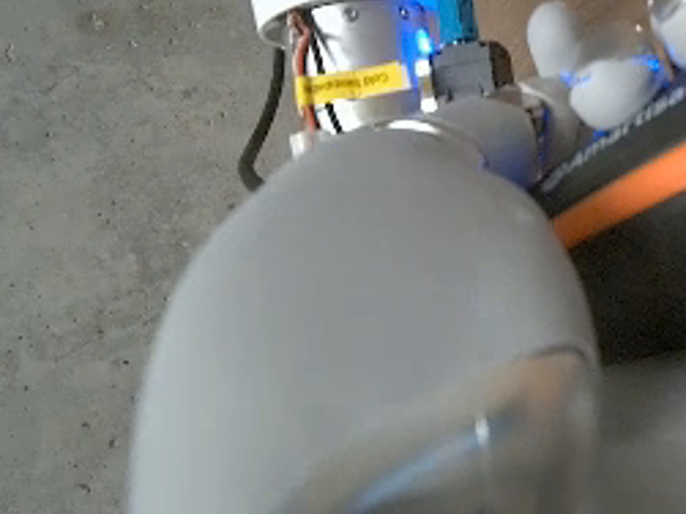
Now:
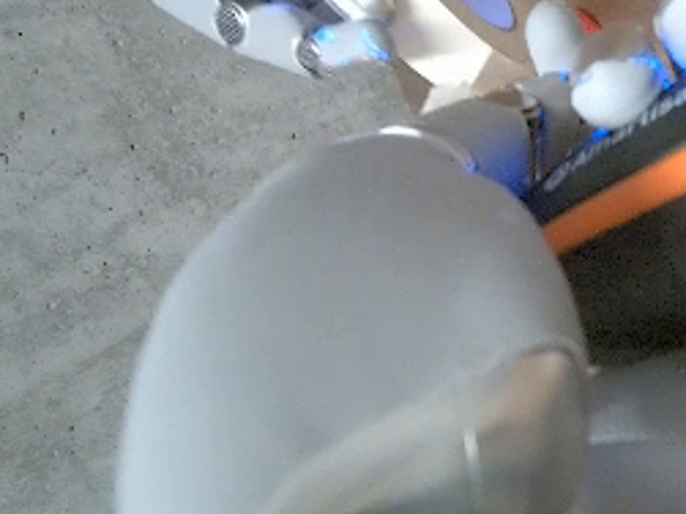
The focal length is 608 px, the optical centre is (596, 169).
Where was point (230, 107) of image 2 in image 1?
hidden
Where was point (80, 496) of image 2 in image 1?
out of view
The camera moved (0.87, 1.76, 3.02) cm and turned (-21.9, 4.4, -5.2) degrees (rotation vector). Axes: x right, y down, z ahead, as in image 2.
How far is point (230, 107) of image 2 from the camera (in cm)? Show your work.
Match in image 1: hidden, so can't triangulate
Depth ≈ 73.7 cm
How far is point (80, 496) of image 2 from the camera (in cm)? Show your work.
Match in image 1: out of view, so can't triangulate
Depth ≈ 70.6 cm
